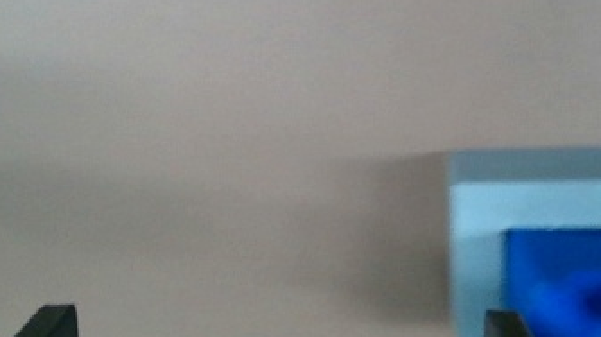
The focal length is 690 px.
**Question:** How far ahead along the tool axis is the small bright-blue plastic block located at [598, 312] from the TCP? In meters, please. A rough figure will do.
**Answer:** Roughly 0.08 m.

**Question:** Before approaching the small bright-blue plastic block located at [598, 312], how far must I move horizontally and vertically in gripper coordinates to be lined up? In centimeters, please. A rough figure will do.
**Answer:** Go 10 cm right and 4 cm down.

